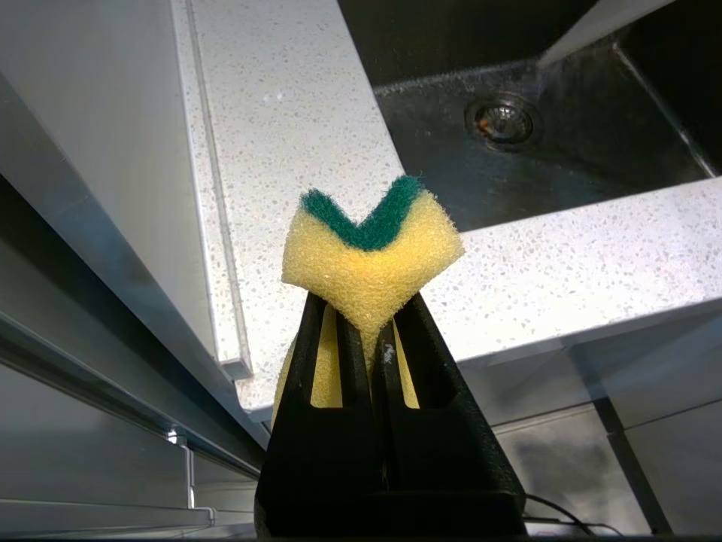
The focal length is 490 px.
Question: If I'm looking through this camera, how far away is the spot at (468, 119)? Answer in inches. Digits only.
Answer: 30.5

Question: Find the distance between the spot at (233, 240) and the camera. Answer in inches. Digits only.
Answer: 15.2

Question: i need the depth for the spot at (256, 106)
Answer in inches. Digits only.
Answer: 17.8

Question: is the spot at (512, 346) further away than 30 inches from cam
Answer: nope

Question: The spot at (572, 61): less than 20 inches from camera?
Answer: nope

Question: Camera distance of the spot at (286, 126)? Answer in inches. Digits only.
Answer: 17.5

